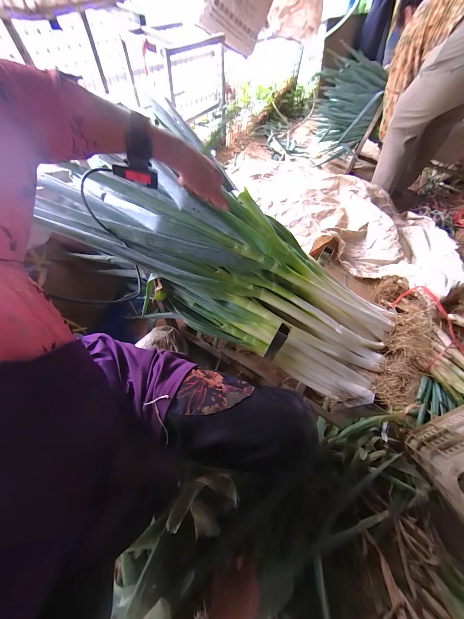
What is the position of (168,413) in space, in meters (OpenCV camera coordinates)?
(-0.099, 0.163, 0.326)

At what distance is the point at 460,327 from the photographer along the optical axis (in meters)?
0.709

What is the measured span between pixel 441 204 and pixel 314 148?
2.946ft

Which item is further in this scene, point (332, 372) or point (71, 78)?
point (332, 372)

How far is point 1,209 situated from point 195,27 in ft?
5.529

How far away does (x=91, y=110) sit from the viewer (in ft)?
0.891

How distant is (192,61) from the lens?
4.117ft

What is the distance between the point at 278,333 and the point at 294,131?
201.6cm

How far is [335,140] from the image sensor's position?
4.403 feet

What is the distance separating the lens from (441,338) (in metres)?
0.732

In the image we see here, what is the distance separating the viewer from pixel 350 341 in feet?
1.614

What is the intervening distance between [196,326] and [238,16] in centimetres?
163.9

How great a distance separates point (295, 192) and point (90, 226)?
50.21 inches

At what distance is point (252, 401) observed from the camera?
1.045 ft

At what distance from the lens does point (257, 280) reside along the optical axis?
0.474m

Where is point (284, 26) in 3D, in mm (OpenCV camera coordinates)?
(312, -1693, 1244)

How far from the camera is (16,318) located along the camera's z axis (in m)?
0.193

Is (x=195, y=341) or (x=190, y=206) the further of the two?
(x=195, y=341)

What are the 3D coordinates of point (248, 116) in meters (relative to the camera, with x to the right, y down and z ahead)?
(0.137, -1.567, 1.693)

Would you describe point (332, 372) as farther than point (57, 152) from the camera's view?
Yes

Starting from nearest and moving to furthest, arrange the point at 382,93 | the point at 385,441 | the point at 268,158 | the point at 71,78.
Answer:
the point at 71,78 → the point at 385,441 → the point at 382,93 → the point at 268,158

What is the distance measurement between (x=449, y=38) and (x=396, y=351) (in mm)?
1004

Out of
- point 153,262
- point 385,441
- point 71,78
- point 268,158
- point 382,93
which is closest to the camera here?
point 71,78
